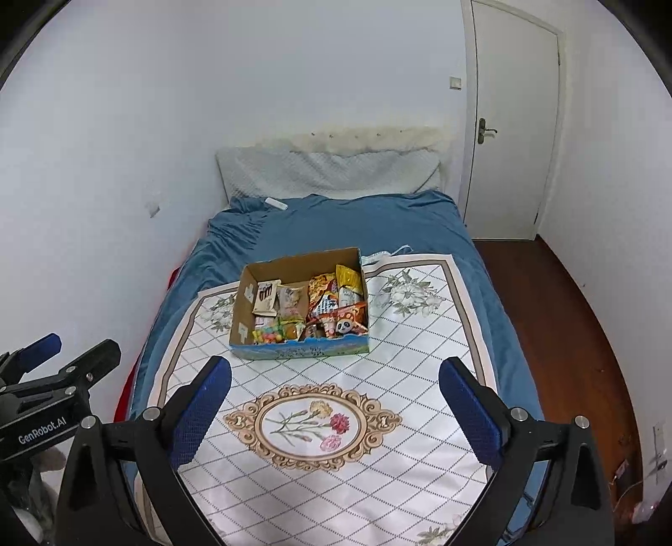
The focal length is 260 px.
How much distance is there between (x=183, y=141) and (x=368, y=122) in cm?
117.2

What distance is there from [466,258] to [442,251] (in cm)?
13.2

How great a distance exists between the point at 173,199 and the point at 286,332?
103.2cm

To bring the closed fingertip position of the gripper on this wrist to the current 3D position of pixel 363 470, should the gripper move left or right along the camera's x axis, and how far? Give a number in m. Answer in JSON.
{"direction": "right", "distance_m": 0.056}

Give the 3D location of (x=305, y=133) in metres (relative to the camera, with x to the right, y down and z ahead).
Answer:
(-0.211, -0.996, 1.537)

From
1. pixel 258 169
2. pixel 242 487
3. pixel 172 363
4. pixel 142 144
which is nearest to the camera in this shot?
pixel 242 487

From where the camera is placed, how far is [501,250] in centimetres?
196.3

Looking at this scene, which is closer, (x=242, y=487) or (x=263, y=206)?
(x=242, y=487)

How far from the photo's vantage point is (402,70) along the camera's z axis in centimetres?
120.6

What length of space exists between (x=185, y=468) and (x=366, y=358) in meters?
0.542

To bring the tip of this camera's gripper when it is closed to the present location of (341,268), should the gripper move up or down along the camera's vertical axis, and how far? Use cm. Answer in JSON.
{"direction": "up", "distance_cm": 7.7}

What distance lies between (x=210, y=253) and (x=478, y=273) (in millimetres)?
1357

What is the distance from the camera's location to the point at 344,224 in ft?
4.928

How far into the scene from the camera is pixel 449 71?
3.813ft

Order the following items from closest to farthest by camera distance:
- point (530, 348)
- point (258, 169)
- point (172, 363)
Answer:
point (172, 363), point (530, 348), point (258, 169)

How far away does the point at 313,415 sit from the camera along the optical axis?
1.820 ft

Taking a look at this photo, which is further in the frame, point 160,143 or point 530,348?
point 530,348

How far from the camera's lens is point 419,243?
1.278 m

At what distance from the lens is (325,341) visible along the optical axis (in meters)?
0.592

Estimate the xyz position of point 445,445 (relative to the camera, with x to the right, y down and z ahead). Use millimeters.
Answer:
(234, 350, 444)

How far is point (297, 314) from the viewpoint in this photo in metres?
0.732

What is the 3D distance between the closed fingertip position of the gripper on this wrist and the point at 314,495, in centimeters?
49.4

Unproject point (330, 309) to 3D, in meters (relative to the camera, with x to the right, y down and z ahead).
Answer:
(-0.017, 0.072, 0.698)

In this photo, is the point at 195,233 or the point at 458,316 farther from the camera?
the point at 195,233

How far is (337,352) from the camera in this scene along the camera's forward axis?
0.648 meters

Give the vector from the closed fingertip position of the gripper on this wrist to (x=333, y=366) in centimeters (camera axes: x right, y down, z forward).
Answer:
(-1.0, 17.7, 50.8)

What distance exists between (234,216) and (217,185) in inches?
11.98
